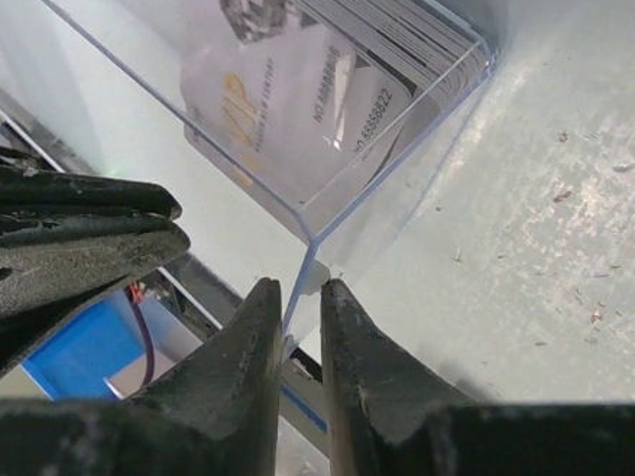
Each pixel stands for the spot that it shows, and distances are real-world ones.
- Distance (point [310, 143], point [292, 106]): 0.011 meters
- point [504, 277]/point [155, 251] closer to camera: Point [155, 251]
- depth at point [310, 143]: 0.156 meters
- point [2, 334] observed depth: 0.133 meters
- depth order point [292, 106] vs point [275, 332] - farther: Point [292, 106]
